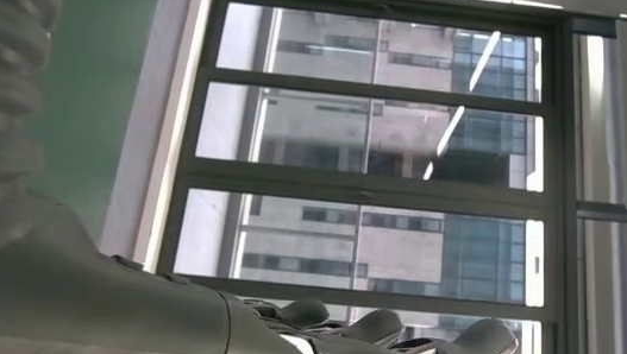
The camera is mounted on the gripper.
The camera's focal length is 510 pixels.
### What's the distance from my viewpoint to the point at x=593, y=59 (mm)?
3070mm

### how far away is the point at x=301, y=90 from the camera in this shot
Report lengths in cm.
306cm

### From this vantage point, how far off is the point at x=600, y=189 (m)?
2.76m

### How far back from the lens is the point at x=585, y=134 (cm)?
288cm

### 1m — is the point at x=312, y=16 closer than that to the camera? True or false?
false

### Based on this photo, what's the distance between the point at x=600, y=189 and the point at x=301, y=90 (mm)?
1833mm

